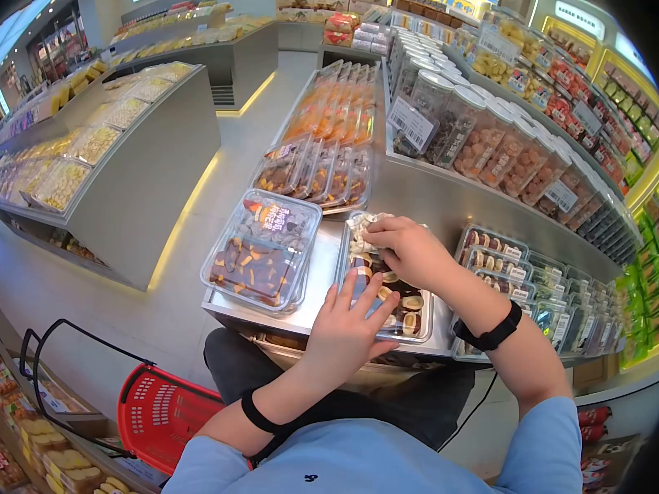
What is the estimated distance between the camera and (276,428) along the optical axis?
1.241 feet

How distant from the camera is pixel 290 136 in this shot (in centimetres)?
65.2

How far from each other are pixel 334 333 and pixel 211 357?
424mm

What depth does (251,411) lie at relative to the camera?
0.293 m

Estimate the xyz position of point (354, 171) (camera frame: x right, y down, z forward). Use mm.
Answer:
(58, -173, 565)

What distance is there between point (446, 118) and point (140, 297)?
1.385 m

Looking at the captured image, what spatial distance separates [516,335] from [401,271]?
18.1 centimetres

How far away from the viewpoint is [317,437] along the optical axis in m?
0.322

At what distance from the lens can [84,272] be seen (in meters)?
0.876

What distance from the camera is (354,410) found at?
0.482 m

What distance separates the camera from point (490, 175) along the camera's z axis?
1.324 ft

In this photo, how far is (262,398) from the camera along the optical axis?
29.5 cm

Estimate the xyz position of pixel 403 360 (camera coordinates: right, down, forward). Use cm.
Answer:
(29.2, 42.7, 87.7)

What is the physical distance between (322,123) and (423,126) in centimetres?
36.5

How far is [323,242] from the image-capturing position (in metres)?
0.553

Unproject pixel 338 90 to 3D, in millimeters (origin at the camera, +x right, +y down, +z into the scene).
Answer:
(41, -532, 747)
